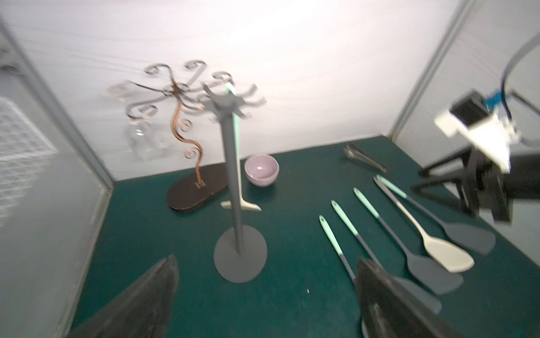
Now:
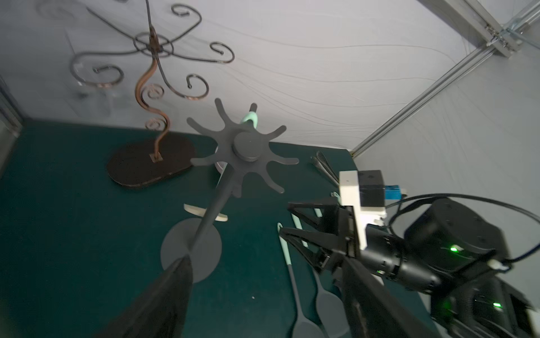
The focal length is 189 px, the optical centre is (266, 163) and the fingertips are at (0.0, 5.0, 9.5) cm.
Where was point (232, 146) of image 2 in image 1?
[214, 103]
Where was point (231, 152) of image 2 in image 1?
[214, 108]
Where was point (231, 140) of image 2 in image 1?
[213, 100]
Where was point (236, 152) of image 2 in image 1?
[216, 105]
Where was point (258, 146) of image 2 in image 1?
[232, 96]
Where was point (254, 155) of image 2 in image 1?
[228, 101]
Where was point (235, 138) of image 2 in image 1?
[215, 98]
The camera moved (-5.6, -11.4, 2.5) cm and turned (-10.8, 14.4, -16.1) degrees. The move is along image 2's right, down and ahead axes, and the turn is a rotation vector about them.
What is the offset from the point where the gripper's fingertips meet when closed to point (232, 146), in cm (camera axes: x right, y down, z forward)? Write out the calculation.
Same point in image 1: (214, 103)
Lens distortion: small
With the camera's turn undone = (214, 103) rotated by (10.8, -14.4, 16.1) degrees = (180, 30)
Parallax in y = 30 - 146 = -116 px
Pixels from centre = 30 - 163 = -133 px
Depth = (focal length * move down - pixels from centre * move ahead) / parallax = (189 * (-11.4) - (-133) * 2.5) / (-116) = (-2154.6 - (-332.5)) / (-116) = -1822.1 / (-116) = 15.7 cm
Right of the camera = (x - centre x) * depth / focal length = (232 - 266) * 15.7 / 189 = -2.8 cm
Down from the camera = (y - centre y) * depth / focal length = (146 - 163) * 15.7 / 189 = -1.4 cm
Offset = (right, down, depth) - fingertips = (-2.8, -1.4, 15.7) - (0.0, 5.0, 9.5) = (-2.8, -6.4, 6.2) cm
If I closed now, would that point be between the fingertips? no
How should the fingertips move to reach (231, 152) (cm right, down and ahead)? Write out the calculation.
Same point in image 1: (214, 108)
Lens distortion: small
With the camera's turn undone = (214, 108) rotated by (10.8, -14.4, 16.1) degrees = (178, 36)
Parallax in y = 36 - 152 = -116 px
Pixels from centre = 36 - 163 = -127 px
Depth = (focal length * move down - pixels from centre * move ahead) / parallax = (189 * (-11.4) - (-127) * 2.5) / (-116) = (-2154.6 - (-317.5)) / (-116) = -1837.1 / (-116) = 15.8 cm
Right of the camera = (x - centre x) * depth / focal length = (231 - 266) * 15.8 / 189 = -2.9 cm
Down from the camera = (y - centre y) * depth / focal length = (152 - 163) * 15.8 / 189 = -0.9 cm
Offset = (right, down, depth) - fingertips = (-2.9, -0.9, 15.8) - (0.0, 5.0, 9.5) = (-2.9, -5.9, 6.3) cm
If I closed now, would that point be between the fingertips? no
